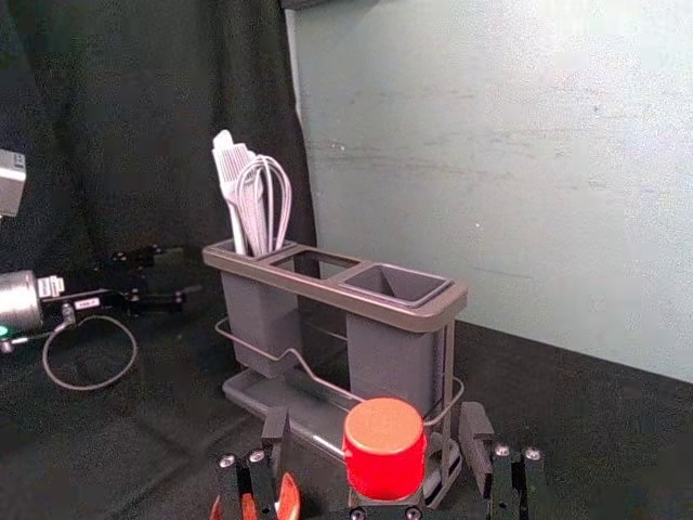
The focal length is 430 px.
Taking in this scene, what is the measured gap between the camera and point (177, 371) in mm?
487

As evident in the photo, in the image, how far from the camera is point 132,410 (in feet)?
1.414

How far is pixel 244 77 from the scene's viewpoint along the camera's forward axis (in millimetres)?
915

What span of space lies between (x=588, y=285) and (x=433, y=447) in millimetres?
549

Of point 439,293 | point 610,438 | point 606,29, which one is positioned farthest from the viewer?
point 606,29

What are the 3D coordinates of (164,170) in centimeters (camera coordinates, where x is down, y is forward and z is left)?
(-18.9, 88.6, 37.9)

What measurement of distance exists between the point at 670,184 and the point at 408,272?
539 mm

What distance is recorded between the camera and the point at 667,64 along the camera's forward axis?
575mm

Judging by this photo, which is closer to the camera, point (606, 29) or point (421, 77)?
point (606, 29)

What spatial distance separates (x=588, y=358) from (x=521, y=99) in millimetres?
442

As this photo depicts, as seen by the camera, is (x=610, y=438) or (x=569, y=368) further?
(x=569, y=368)

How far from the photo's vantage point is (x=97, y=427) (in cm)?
41.2

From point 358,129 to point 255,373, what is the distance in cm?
62.7

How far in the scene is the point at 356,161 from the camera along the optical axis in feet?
3.100

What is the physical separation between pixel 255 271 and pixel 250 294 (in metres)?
0.039

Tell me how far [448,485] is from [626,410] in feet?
0.651

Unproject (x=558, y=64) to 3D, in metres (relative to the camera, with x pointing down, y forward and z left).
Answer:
(-0.303, 0.652, -0.327)

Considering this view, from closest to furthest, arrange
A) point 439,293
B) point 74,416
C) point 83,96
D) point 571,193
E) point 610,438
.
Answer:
point 439,293 → point 610,438 → point 74,416 → point 571,193 → point 83,96

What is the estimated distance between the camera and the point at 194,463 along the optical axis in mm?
366

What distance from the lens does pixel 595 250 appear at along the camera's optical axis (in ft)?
2.315

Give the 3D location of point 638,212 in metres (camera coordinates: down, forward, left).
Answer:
(-0.074, 0.650, -0.450)

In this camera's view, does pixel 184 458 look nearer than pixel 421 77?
Yes

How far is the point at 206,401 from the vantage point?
1.434ft
